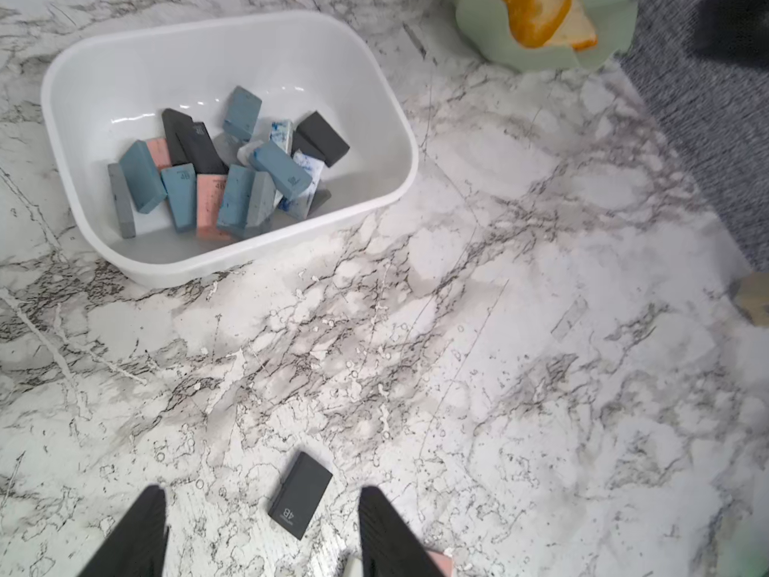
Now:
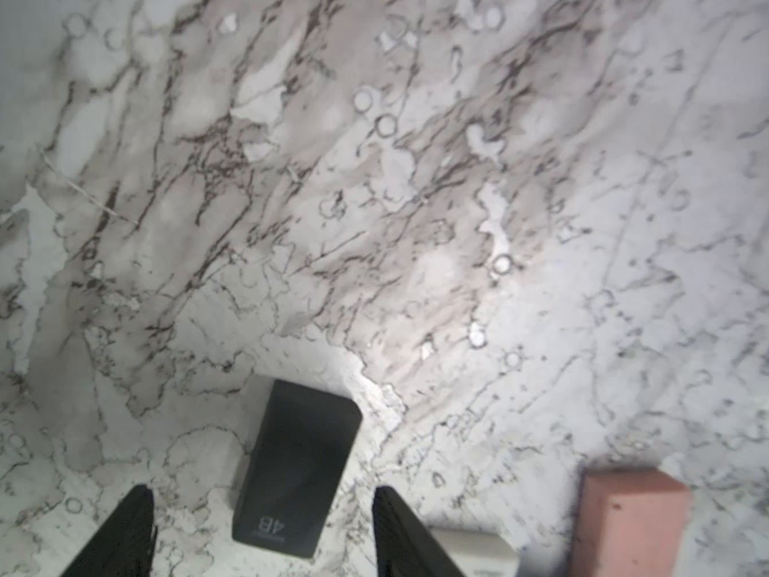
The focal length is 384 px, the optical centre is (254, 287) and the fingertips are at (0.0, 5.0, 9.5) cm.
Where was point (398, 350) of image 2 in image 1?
[347, 456]
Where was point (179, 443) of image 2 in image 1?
[255, 468]
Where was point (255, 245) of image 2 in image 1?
[306, 396]
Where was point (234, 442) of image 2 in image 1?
[277, 475]
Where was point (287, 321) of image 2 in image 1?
[310, 429]
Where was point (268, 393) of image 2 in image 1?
[297, 456]
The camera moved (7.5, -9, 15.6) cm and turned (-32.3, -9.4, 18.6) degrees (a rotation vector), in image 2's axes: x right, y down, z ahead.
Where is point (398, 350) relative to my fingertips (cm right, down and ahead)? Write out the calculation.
In image 1: (347, 456)
Lens distortion: small, but non-square pixels can throw off triangulation
Depth: about 10.3 cm
Right of the camera = (x - centre x) * depth / focal length = (398 - 254) * 10.3 / 384 = 3.9 cm
Down from the camera = (y - centre y) * depth / focal length = (350 - 287) * 10.3 / 384 = 1.7 cm
Offset = (right, down, depth) - fingertips = (3.9, 1.7, 10.3) - (0.0, 5.0, 9.5) = (3.9, -3.3, 0.8) cm
Between the fingers? no
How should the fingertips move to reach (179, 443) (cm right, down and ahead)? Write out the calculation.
In image 1: (255, 468)
Lens distortion: small
Without the rotation = (255, 468) rotated by (32.3, 9.4, -18.6) degrees = (336, 225)
Shift in y = 225 - 443 = -218 px
Pixels from centre = 225 - 287 = -62 px
Depth = (focal length * move down - pixels from centre * move ahead) / shift = (384 * (-9) - (-62) * 15.6) / (-218) = (-3456 - (-967.2)) / (-218) = -2488.8 / (-218) = 11.4 cm
Right of the camera: about -2.2 cm
Down from the camera: about 4.3 cm
Offset = (right, down, depth) - fingertips = (-2.2, 4.3, 11.4) - (0.0, 5.0, 9.5) = (-2.2, -0.7, 1.9) cm
Between the fingers? no
